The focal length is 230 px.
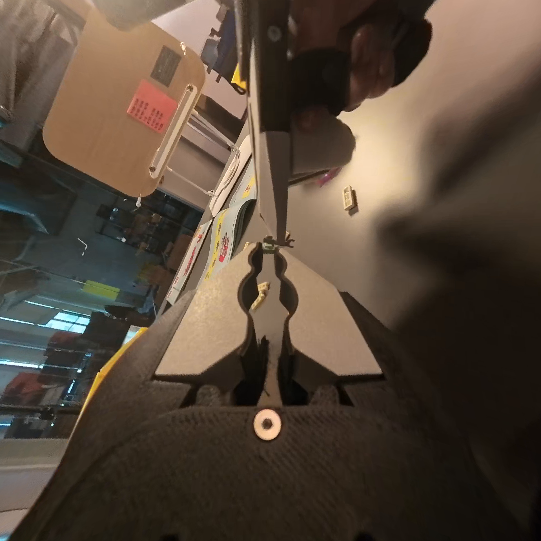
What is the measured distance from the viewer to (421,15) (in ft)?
0.409

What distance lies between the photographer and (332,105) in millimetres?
126

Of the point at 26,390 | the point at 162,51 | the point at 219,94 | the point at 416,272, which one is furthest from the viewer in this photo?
the point at 219,94

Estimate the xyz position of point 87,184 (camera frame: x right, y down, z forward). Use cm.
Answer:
(-296.9, -140.3, 368.8)

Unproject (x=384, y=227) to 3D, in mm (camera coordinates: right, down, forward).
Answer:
(79, -30, 158)

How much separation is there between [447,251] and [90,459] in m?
0.158

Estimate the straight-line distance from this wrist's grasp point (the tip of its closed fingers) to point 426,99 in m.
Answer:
0.164

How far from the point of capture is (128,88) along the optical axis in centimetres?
48.1

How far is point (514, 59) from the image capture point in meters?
0.130

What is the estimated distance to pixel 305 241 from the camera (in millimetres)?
227

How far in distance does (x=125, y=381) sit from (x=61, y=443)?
389.9cm

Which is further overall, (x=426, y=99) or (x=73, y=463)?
(x=426, y=99)

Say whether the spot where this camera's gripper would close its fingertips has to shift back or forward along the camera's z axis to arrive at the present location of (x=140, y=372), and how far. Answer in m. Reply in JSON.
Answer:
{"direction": "back", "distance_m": 0.088}

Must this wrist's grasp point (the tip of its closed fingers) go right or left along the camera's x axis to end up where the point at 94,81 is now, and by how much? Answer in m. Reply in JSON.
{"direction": "left", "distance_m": 0.364}

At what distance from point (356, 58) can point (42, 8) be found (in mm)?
4752

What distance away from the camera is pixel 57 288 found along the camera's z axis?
14.487ft

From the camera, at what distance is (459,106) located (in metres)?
0.146

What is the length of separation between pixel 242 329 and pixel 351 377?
1.45 inches

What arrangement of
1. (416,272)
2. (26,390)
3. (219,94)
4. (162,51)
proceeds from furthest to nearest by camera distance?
(219,94) > (26,390) > (162,51) > (416,272)

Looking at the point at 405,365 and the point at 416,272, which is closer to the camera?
the point at 405,365

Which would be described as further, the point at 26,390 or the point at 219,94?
the point at 219,94

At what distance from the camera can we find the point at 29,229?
3883mm

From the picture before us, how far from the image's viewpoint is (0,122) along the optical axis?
7.898ft

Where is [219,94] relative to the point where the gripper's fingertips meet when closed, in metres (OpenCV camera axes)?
(-0.857, -2.943, 3.670)

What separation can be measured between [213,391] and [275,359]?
0.139 metres

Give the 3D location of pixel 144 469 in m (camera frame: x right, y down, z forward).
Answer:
(-0.024, 0.038, 0.043)

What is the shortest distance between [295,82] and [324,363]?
0.433 feet
